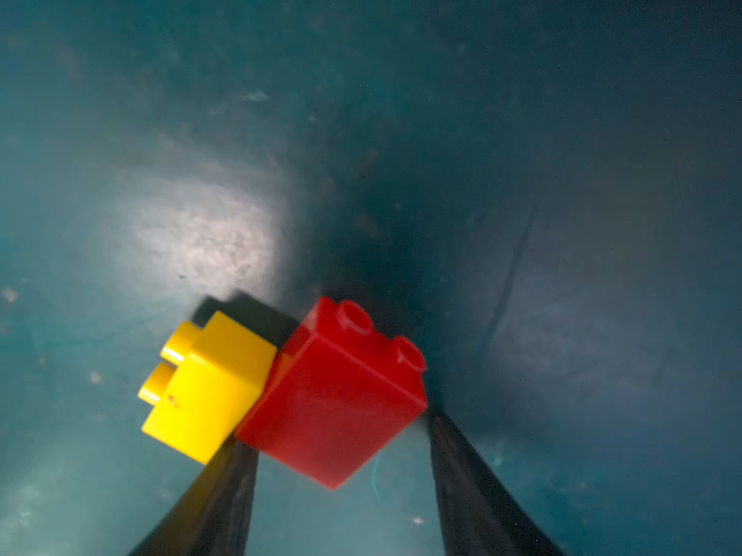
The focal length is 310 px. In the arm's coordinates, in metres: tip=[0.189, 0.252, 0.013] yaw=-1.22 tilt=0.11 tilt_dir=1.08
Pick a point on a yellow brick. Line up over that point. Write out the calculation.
Yellow brick: at (203, 396)
Spot straight below the gripper: (332, 438)
Offset right in the picture ≈ -0.030 m
Offset up in the picture ≈ 0.025 m
Picture right, in the arm's axes = (cos(yaw), sin(yaw)) = (cos(-1.22), sin(-1.22)) = (0.344, -0.939)
Picture up, in the arm's axes = (-sin(yaw), cos(yaw)) = (0.939, 0.344)
Move = offset right · picture right + offset up · picture up = -0.030 · (0.344, -0.939) + 0.025 · (0.939, 0.344) = (0.013, 0.037) m
Target = tip + move = (0.189, 0.252) + (0.013, 0.037) = (0.202, 0.289) m
Distance to move = √(0.013² + 0.037²) = 0.039 m
Already lined up (within 0.02 m)? 0.039 ≥ 0.02, so no
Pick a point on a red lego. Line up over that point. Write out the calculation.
Red lego: at (342, 394)
Spot straight below the gripper: (332, 438)
Offset right in the picture ≈ 0.004 m
Offset up in the picture ≈ 0.028 m
Picture right, in the arm's axes = (cos(yaw), sin(yaw)) = (cos(-1.22), sin(-1.22)) = (0.344, -0.939)
Picture up, in the arm's axes = (-sin(yaw), cos(yaw)) = (0.939, 0.344)
Move = offset right · picture right + offset up · picture up = 0.004 · (0.344, -0.939) + 0.028 · (0.939, 0.344) = (0.028, 0.006) m
Target = tip + move = (0.189, 0.252) + (0.028, 0.006) = (0.217, 0.258) m
Distance to move = √(0.028² + 0.006²) = 0.029 m
Already lined up (within 0.02 m)? 0.029 ≥ 0.02, so no
